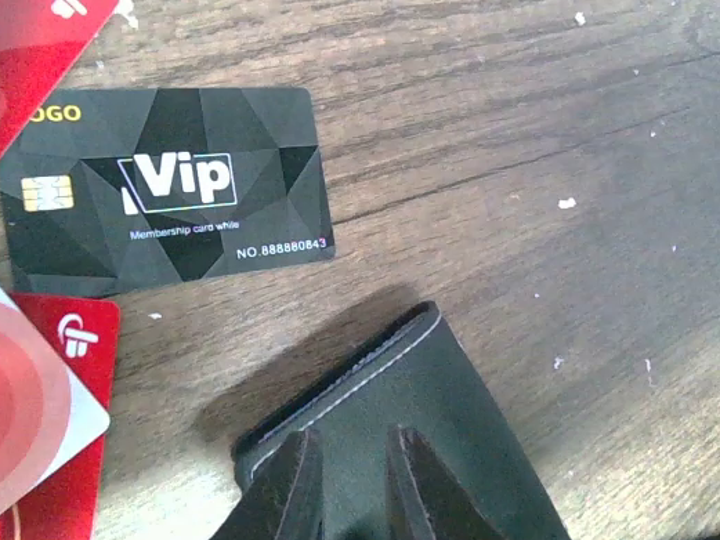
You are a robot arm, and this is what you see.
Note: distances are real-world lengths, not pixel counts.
Now find how far the spot at (231, 449) is from the spot at (395, 417).
Answer: It comes to 0.046 meters.
Find the depth of the spot at (531, 115).
Answer: I'd say 0.203 meters.
Is the spot at (195, 323) less than 0.3 meters from the camera? (yes/no)
Answer: Yes.
Depth of the spot at (87, 492) from the viewer?
Answer: About 0.132 meters from the camera.
I'd like the distance from the camera to the spot at (330, 386).
Answer: It's roughly 0.147 meters from the lens.
